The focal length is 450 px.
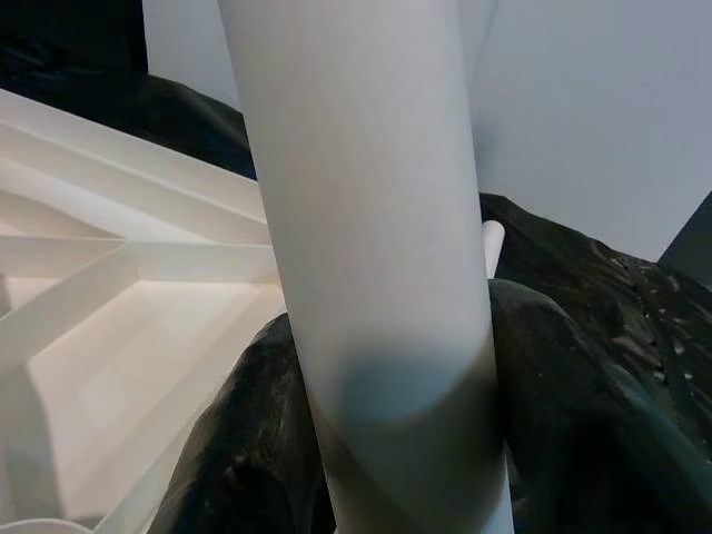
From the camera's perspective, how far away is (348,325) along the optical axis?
65 mm

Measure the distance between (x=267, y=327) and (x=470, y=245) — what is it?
3.7 centimetres

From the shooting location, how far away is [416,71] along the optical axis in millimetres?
61

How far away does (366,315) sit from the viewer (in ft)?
0.211

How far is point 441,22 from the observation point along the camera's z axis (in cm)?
6.1

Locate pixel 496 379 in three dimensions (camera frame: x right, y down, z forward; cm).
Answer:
(2.2, 1.9, 7.2)

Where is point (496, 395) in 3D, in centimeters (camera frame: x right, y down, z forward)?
(2.2, 2.1, 7.2)

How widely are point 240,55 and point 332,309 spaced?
38 millimetres

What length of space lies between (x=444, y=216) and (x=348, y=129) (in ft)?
0.059

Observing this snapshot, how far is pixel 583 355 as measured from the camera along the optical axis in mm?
61

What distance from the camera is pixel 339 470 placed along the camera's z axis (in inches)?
2.85

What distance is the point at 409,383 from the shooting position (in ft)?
0.215

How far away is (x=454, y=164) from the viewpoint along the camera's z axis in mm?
65

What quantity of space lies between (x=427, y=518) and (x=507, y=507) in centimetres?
1.5

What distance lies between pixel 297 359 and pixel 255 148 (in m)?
0.034

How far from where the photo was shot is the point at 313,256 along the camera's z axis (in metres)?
0.065

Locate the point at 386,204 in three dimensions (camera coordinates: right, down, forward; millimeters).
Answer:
(4, -8, 62)
